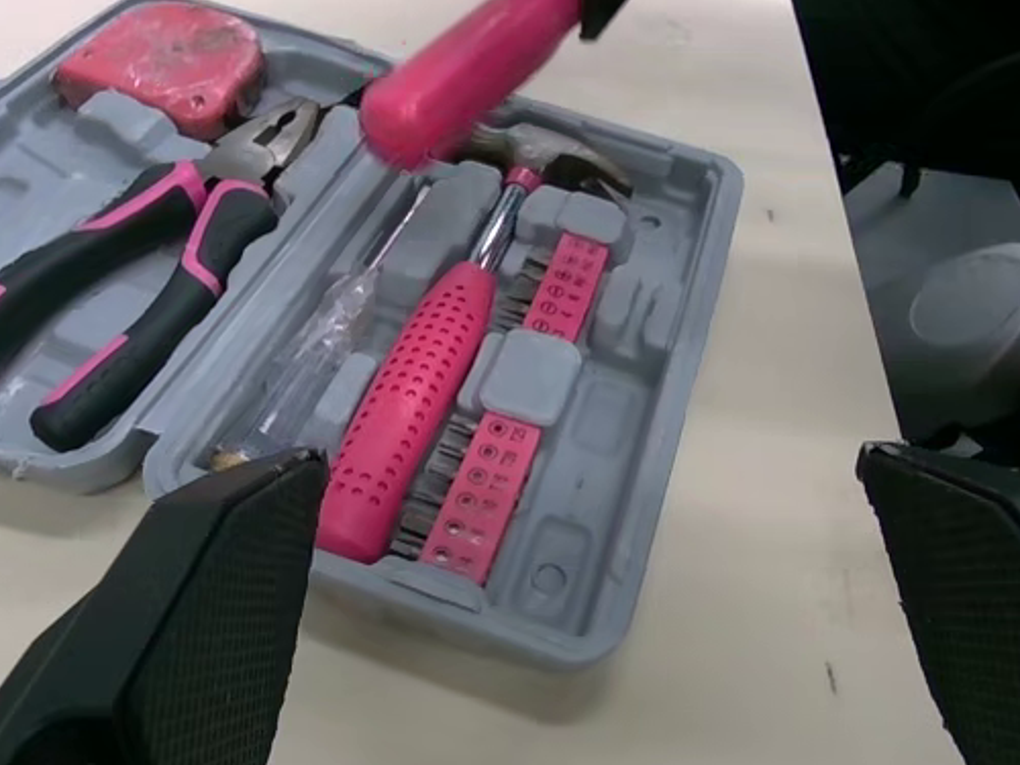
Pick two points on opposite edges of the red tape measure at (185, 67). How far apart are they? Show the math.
Actual size ≈ 6.0 cm
Edge pixels: (86, 41), (256, 87)
Size in the image = √((256 − 86)² + (87 − 41)²) = 176 px
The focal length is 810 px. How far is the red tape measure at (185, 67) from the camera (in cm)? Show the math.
Depth = focal length × actual size / size in the image = 810 × 6.0 / 176 = 27.6 cm
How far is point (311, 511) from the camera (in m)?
0.097
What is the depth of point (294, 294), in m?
0.225
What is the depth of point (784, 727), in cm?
18.7
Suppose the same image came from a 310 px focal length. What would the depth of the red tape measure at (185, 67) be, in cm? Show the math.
Depth = focal length × actual size / size in the image = 310 × 6.0 / 176 = 10.6 cm
